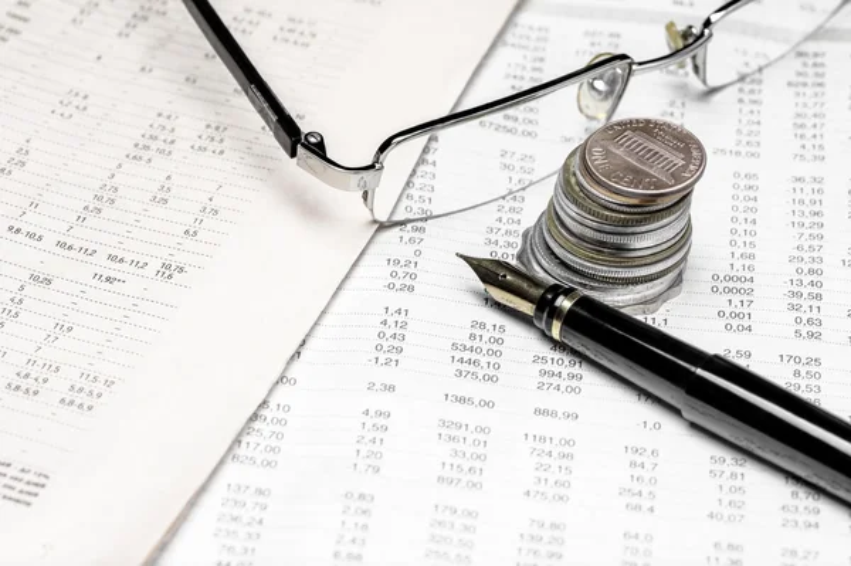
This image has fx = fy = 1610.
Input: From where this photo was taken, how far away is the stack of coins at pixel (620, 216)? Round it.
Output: Around 24cm.
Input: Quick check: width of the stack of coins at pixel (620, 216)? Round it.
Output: Around 3cm.
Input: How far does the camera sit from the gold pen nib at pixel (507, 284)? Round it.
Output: Around 25cm.
